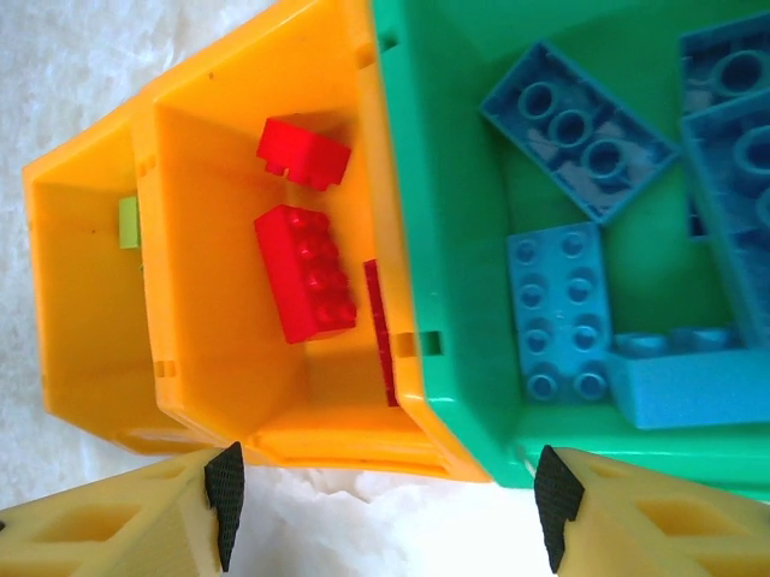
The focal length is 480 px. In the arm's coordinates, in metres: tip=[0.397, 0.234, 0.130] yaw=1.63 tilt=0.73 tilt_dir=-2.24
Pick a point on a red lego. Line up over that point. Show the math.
Red lego: at (308, 281)
Where the gripper would land: (492, 414)
Error right in the image ~ -0.100 m
Error up in the image ~ 0.042 m
Image right, in the arm's axes = (cos(yaw), sin(yaw)) = (cos(1.63), sin(1.63)) = (-0.059, 0.998)
Image up, in the arm's axes = (-sin(yaw), cos(yaw)) = (-0.998, -0.059)
Move = error right * image right + error up * image up = -0.100 * (-0.059, 0.998) + 0.042 * (-0.998, -0.059) = (-0.036, -0.102) m
New position = tip + move = (0.397, 0.234) + (-0.036, -0.102) = (0.361, 0.132) m
Distance to move = sqrt((-0.036)**2 + (-0.102)**2) = 0.108 m
Already lined up (within 0.02 m)? 0.108 >= 0.02, so no
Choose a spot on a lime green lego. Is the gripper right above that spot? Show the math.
Lime green lego: at (129, 204)
Where the gripper would land: (492, 414)
Error right in the image ~ -0.243 m
Error up in the image ~ 0.093 m
Image right, in the arm's axes = (cos(yaw), sin(yaw)) = (cos(1.63), sin(1.63)) = (-0.059, 0.998)
Image up, in the arm's axes = (-sin(yaw), cos(yaw)) = (-0.998, -0.059)
Move = error right * image right + error up * image up = -0.243 * (-0.059, 0.998) + 0.093 * (-0.998, -0.059) = (-0.078, -0.248) m
New position = tip + move = (0.397, 0.234) + (-0.078, -0.248) = (0.319, -0.014) m
Distance to move = sqrt((-0.078)**2 + (-0.248)**2) = 0.260 m
Lined up (within 0.02 m)? 0.260 >= 0.02, so no
